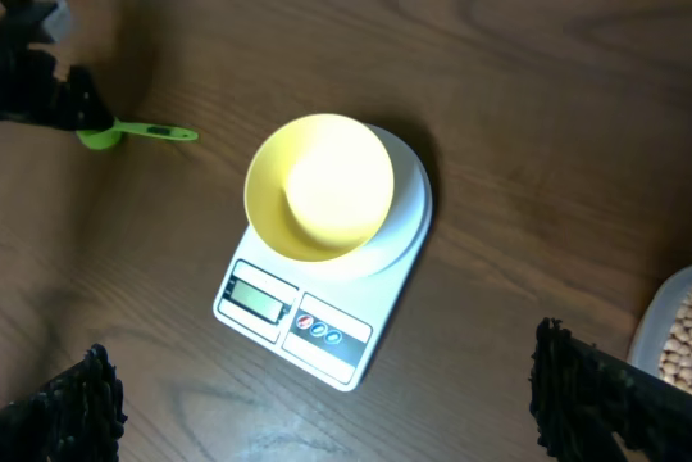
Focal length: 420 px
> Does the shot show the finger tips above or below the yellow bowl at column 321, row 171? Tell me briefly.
In the shot, the finger tips are below the yellow bowl at column 321, row 171.
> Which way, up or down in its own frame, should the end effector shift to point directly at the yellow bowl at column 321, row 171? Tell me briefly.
Shift down.
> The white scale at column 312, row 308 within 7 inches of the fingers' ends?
No.
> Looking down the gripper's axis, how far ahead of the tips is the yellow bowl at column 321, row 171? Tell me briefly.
Around 11.0 inches forward.
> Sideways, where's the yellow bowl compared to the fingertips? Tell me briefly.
Probably 0.2 inches to the right.
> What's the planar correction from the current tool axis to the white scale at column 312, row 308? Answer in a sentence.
The gripper should go 0.1 inches to the left and 5.7 inches down.
